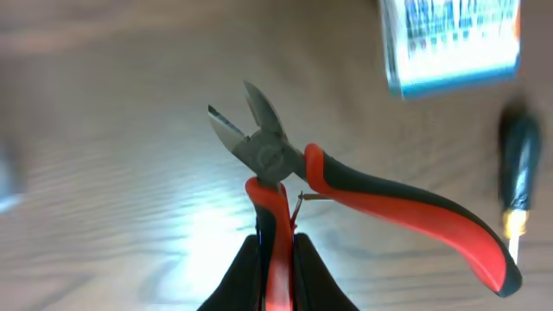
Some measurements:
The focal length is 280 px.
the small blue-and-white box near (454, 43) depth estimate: 17.1 cm
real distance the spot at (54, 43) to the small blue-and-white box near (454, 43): 26.6 cm
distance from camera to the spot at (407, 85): 18.0 cm
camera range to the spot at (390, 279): 24.3 cm
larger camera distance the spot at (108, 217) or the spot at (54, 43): The spot at (108, 217)
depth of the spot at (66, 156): 21.7 cm
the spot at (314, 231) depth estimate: 23.1 cm
